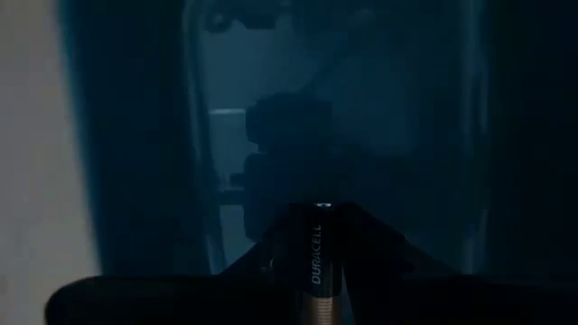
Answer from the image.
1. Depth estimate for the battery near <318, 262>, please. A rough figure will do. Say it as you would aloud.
One hundred five millimetres
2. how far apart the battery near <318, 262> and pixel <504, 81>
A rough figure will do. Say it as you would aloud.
Ninety-eight millimetres
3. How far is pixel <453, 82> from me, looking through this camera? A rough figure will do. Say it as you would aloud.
One hundred sixteen millimetres
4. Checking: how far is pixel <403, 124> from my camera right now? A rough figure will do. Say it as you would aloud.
One hundred twenty millimetres
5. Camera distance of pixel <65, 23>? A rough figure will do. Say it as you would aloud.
One hundred nine millimetres
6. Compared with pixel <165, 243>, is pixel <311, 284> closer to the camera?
Yes
